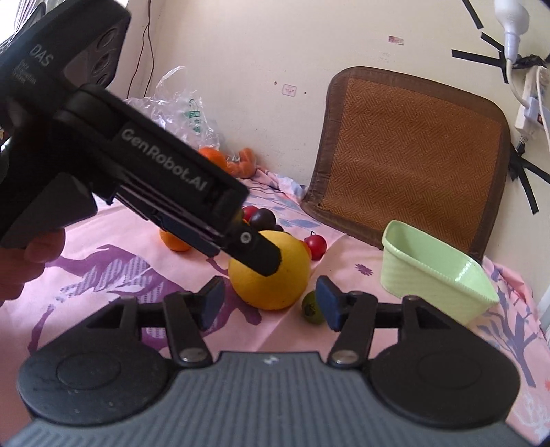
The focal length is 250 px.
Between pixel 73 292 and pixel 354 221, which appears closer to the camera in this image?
pixel 73 292

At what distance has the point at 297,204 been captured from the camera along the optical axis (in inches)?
19.45

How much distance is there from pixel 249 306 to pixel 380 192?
0.365 metres

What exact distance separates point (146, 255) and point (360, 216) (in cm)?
38.9

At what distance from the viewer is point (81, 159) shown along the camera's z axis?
93 millimetres

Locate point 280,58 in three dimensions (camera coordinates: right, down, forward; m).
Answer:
(0.027, -0.364, 0.499)

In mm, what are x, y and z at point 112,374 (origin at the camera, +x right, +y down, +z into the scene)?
(-36, 35, 43)

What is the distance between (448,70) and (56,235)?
595 millimetres

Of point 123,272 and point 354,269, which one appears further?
point 354,269

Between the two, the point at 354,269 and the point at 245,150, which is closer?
the point at 354,269

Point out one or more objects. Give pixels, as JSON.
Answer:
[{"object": "small green fruit", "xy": [311, 308]}]

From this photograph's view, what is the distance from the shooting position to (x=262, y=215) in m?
0.280

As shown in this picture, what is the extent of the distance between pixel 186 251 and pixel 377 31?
0.531m

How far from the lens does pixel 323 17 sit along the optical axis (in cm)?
42.3

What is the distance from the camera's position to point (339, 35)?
0.423 m

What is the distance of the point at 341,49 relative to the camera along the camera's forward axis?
431 millimetres

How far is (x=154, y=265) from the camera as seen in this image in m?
0.208

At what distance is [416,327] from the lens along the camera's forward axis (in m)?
0.064
